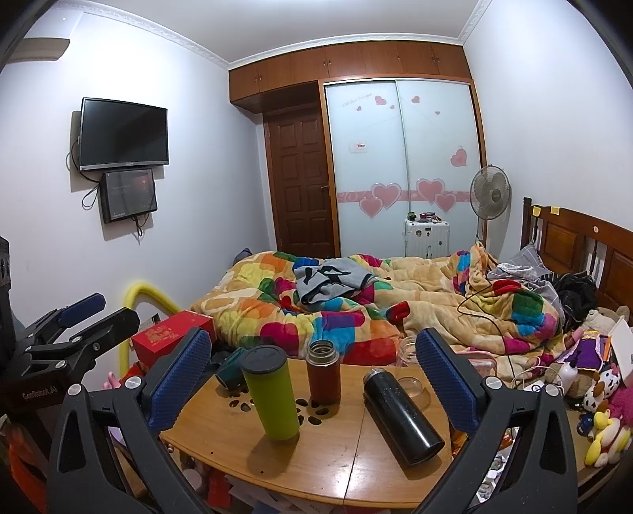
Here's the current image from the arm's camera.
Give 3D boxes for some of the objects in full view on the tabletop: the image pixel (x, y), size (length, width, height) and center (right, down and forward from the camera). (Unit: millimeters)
- black bottle: [416, 440]; [194, 55, 60]; [133, 267, 322] mm
- green tumbler: [265, 368]; [59, 48, 180]; [-59, 223, 317] mm
- red thermos bottle: [322, 358]; [56, 37, 125]; [17, 221, 409] mm

